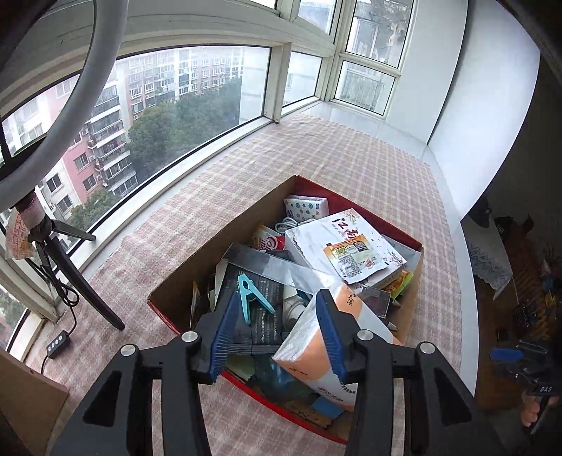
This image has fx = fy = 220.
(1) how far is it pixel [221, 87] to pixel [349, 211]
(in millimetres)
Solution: 481 millimetres
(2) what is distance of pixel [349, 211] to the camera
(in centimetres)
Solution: 31.3 centimetres
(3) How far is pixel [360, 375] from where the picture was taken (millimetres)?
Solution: 61 millimetres
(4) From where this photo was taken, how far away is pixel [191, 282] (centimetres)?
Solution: 24.3 centimetres
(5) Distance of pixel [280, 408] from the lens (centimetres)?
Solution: 14.1 centimetres
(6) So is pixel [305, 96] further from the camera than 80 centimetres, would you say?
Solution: yep
